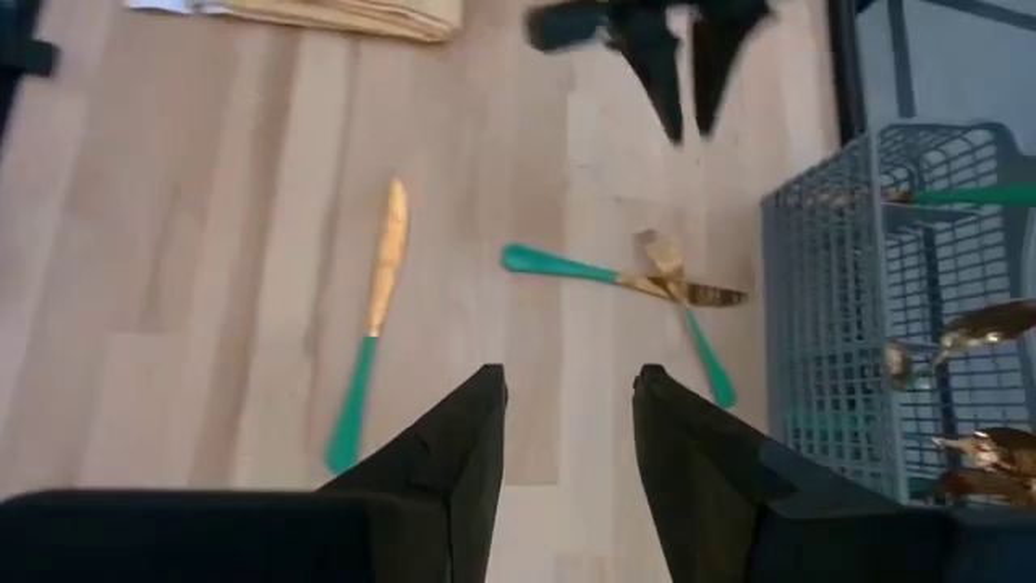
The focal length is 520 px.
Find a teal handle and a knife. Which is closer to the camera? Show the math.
Teal handle: at (523, 259), depth ≈ 43.2 cm
Knife: at (347, 438), depth ≈ 37.0 cm
Compare the depths: 37.0 < 43.2
Closer: knife
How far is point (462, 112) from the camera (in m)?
0.45
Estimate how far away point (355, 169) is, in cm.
42.1
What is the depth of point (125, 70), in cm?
39.7
